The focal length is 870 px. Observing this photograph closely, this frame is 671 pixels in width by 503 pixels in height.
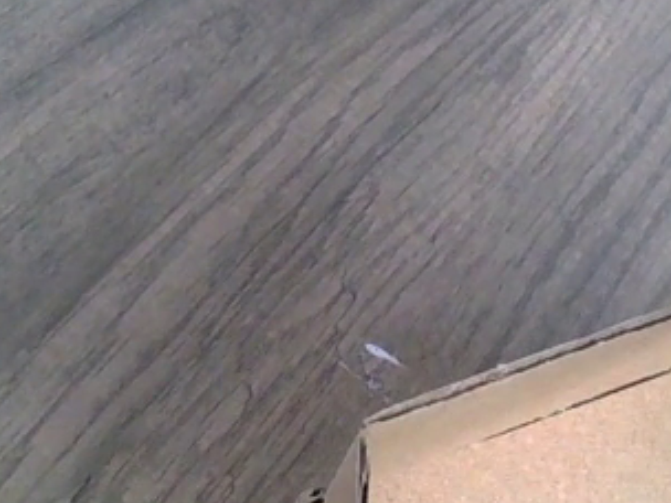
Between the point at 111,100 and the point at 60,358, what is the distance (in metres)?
0.09

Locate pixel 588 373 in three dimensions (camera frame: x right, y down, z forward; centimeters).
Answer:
(3.5, 1.7, 12.0)

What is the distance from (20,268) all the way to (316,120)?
0.351 ft

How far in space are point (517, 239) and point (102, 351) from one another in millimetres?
139

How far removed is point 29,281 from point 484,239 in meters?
0.14

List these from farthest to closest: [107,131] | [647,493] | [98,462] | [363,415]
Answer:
[107,131]
[363,415]
[98,462]
[647,493]

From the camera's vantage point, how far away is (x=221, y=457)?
0.24 meters

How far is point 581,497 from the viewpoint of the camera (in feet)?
0.39

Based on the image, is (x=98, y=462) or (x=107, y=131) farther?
(x=107, y=131)

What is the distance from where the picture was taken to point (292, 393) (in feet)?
0.83

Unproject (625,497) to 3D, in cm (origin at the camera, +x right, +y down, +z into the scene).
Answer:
(4.1, 3.4, 11.9)

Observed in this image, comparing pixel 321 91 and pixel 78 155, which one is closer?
pixel 78 155

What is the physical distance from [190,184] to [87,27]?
67 millimetres

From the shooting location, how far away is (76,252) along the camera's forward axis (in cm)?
25.8

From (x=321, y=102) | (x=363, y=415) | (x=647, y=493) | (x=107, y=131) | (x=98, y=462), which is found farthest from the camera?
(x=321, y=102)

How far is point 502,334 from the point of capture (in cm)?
27.6

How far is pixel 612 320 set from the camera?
11.28 inches

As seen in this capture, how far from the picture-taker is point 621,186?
1.018 feet

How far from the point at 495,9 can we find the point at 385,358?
5.93 inches

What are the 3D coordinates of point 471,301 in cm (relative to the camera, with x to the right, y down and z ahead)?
(4.4, 1.6, 27.9)

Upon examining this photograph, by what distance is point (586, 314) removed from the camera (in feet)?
0.94

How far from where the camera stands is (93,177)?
0.27 m
